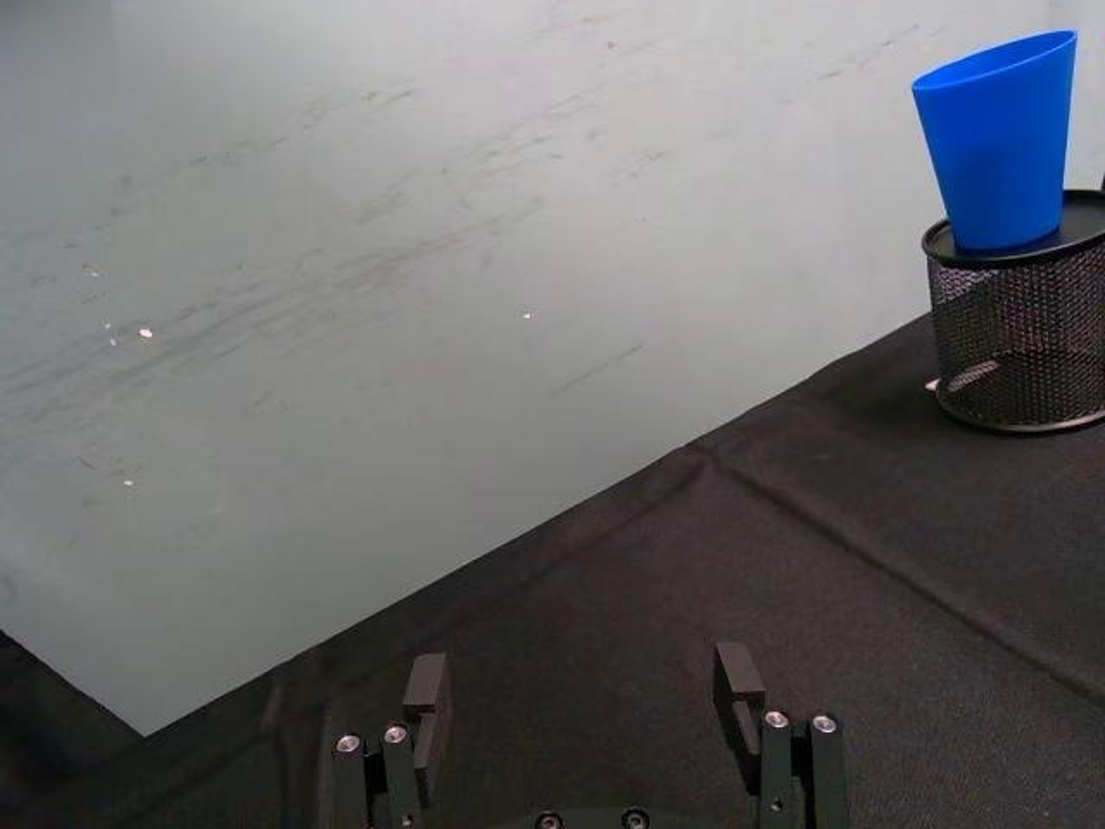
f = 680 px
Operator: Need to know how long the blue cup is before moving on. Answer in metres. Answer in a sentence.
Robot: I'd say 0.096 m.
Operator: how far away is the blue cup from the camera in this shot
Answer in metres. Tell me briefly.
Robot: 0.294 m, roughly.
